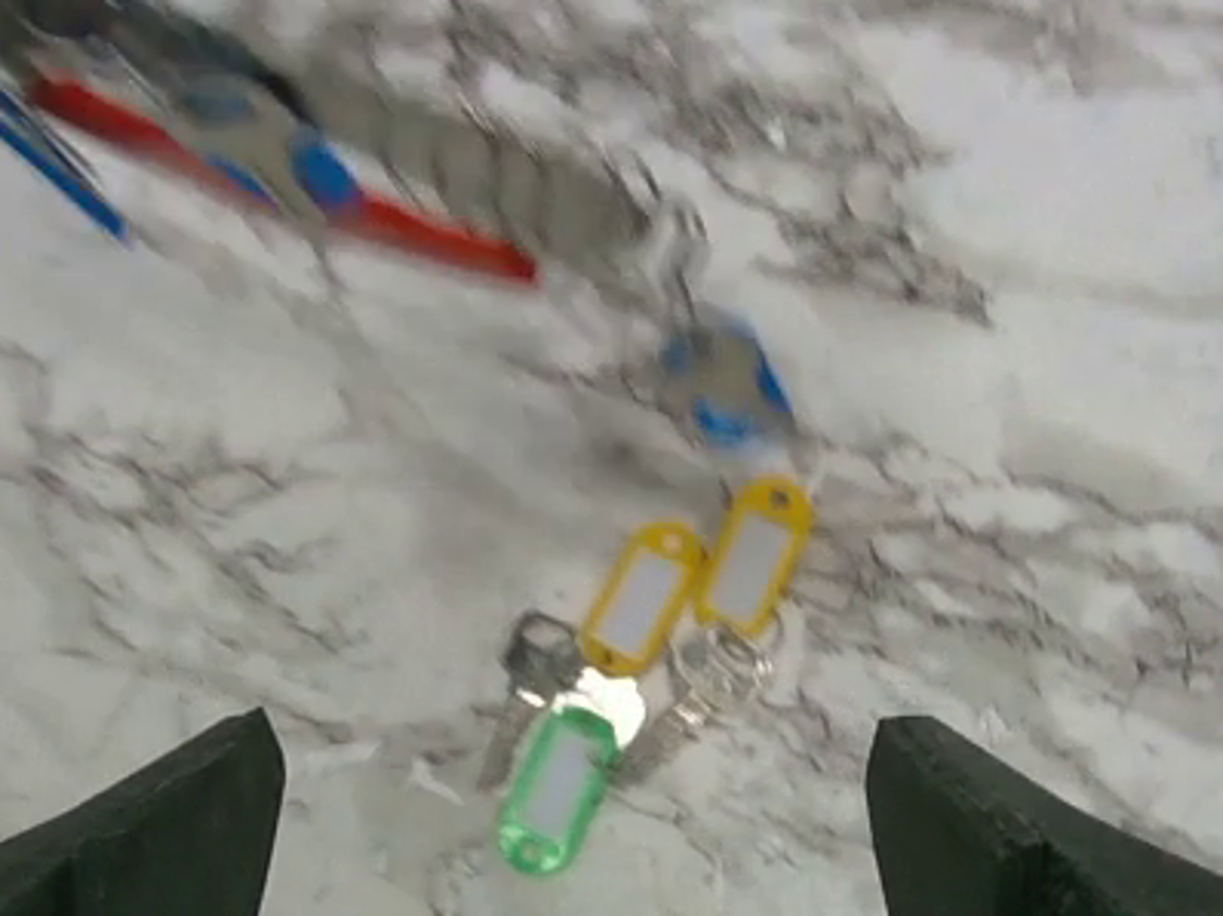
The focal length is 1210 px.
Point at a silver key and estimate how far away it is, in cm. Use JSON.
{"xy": [542, 659], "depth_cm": 34.7}
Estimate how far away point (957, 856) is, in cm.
11.5
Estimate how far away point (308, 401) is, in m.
0.377
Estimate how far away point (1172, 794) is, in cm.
31.7
